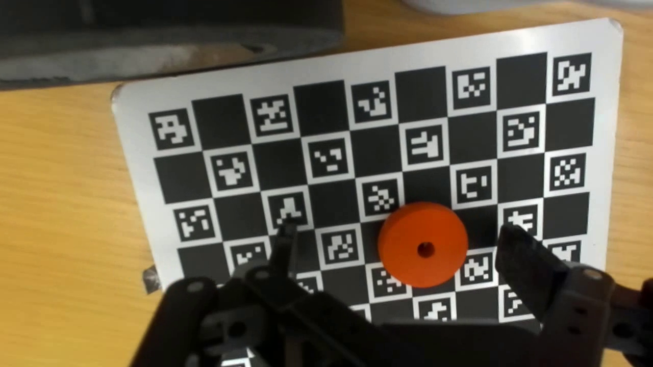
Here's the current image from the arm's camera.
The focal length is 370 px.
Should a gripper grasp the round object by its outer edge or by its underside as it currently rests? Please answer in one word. Edge
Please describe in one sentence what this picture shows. A round orange object with a hole in its centre rests on a black-and-white checkered marker board on a wooden surface, with black gripper fingers in the foreground.
what is distance of point column 485, row 337 to the camera
(Unit: cm) Use a full sentence. The picture puts point column 485, row 337 at a depth of 9.1 cm.
i need the depth for the orange disc seen at column 423, row 244
(Unit: cm) Use a full sentence. The picture puts the orange disc seen at column 423, row 244 at a depth of 16.4 cm.
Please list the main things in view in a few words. Orange disc, checkered marker board, black gripper, wooden surface
